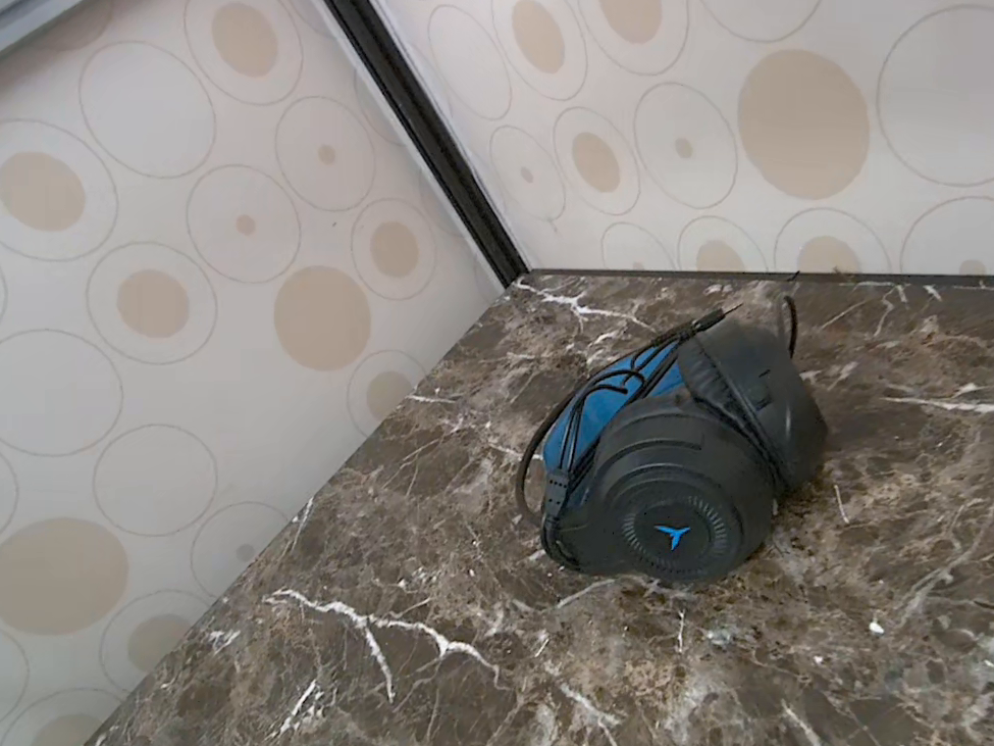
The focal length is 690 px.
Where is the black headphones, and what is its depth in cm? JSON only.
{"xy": [684, 439], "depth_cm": 34.2}
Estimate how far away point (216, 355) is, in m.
0.686
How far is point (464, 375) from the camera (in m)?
0.720
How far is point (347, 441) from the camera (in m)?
0.792
